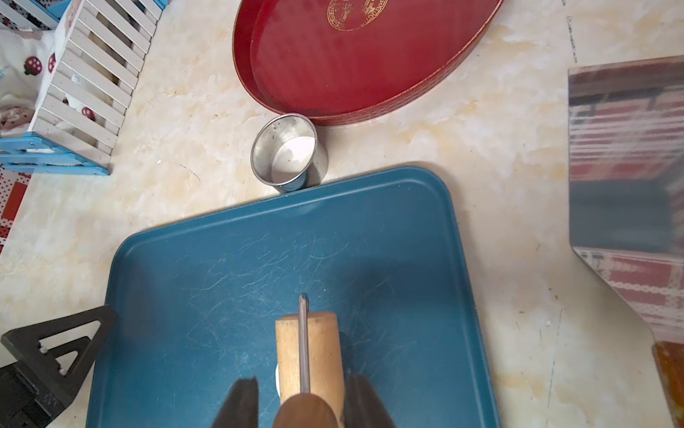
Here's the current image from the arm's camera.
> Does the spot at pixel x=301, y=279 lie beyond 5 inches of the camera?
A: No
B: Yes
B
> Guess how far the desk at x=508, y=133 is from the lens.
A: 11 inches
B: 7 inches
A
> Along the viewing direction, how far away is the spatula at x=645, y=160?
A: 10 inches
B: 3 inches
C: 2 inches
D: 5 inches
A
> between the spot at pixel x=206, y=420 and the spot at pixel x=20, y=102 which is further from camera
A: the spot at pixel x=206, y=420
B: the spot at pixel x=20, y=102
B
